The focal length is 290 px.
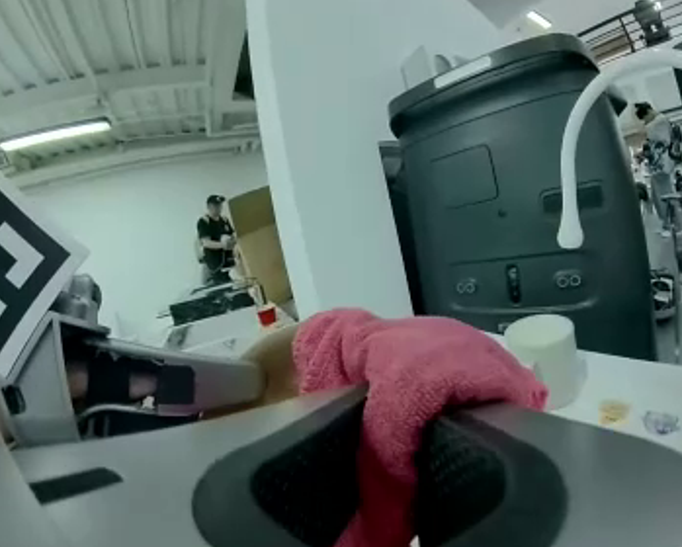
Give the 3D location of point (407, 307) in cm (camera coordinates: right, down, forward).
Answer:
(17.0, 9.1, 75.6)

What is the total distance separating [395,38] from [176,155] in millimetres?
2919

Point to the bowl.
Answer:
(266,354)

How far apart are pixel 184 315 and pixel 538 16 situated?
668.7cm

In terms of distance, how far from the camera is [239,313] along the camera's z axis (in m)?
1.310

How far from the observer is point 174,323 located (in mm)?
1571

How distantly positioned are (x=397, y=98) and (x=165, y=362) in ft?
2.285

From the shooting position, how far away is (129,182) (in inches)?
128.92

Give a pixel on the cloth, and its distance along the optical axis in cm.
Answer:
[385,417], 8.9 cm

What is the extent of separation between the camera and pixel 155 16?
157.7cm

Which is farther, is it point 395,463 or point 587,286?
point 587,286

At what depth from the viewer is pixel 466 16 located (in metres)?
2.144

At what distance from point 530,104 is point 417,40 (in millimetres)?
2028

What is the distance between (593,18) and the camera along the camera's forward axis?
9.237ft

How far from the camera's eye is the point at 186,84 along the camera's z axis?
7.598ft

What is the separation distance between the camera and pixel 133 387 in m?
0.137

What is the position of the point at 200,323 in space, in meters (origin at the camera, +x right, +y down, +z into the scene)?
(-0.620, 0.225, 1.275)

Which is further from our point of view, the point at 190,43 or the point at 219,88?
the point at 219,88

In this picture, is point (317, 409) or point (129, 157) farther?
point (129, 157)
